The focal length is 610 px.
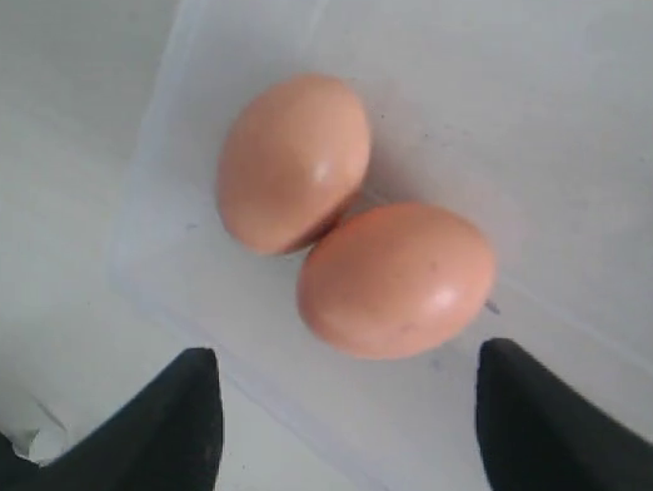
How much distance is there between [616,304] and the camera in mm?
184

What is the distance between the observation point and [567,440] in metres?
0.080

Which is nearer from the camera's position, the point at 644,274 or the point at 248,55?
the point at 644,274

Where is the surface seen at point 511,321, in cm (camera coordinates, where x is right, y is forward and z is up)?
(6.0, 20.0, -2.4)

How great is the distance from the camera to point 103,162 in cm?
25.9

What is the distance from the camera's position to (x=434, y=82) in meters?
0.189

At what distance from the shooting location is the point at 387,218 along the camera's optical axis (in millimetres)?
169

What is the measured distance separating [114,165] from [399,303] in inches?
5.91

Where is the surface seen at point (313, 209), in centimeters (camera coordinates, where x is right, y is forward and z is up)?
(-0.4, 18.3, 1.1)

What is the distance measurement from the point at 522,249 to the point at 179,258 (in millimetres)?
138

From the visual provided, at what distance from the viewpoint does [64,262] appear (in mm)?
288

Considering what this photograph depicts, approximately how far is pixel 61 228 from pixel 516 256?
0.656 feet

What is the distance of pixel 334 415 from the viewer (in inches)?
9.68

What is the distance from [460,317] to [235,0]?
0.133 m

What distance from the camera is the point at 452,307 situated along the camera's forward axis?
16.1 cm

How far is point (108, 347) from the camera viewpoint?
29.3 centimetres

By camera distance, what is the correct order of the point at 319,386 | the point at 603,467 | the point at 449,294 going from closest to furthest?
the point at 603,467 → the point at 449,294 → the point at 319,386

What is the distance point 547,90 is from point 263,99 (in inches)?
3.25

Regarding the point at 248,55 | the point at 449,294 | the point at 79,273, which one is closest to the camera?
the point at 449,294

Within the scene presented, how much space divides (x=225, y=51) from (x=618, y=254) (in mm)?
147

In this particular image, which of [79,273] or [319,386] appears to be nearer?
[319,386]

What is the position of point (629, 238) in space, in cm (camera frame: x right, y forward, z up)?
(8.7, 17.7, 0.2)

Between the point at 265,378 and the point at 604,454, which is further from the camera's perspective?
the point at 265,378
